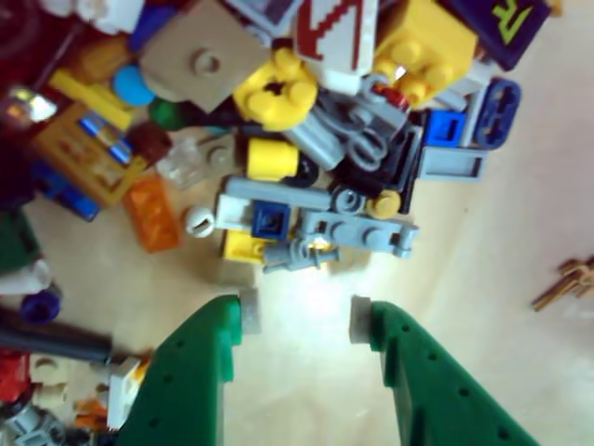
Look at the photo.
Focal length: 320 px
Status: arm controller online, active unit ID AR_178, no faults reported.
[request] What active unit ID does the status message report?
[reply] The active unit ID is AR_178.
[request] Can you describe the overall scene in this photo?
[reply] A gripper with two green fingers is held over a pale surface scattered with small toy building pieces. The pieces come in many colours, including yellow, grey, blue and orange, and most are crowded toward the top and left. A brown piece lies apart from the rest on the right.
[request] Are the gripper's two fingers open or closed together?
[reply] The gripper's fingers are open, with a gap between them.
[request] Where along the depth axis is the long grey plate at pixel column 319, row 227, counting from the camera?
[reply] The long grey plate at pixel column 319, row 227 sits 9.4 cm from the camera.
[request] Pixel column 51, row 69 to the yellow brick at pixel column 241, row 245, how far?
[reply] The distance from pixel column 51, row 69 to the yellow brick at pixel column 241, row 245 is 5.8 cm.
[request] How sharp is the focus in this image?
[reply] Soft and somewhat blurry
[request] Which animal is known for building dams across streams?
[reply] The beaver is known for building dams across streams.
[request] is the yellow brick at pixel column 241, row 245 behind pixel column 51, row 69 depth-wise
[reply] Yes.
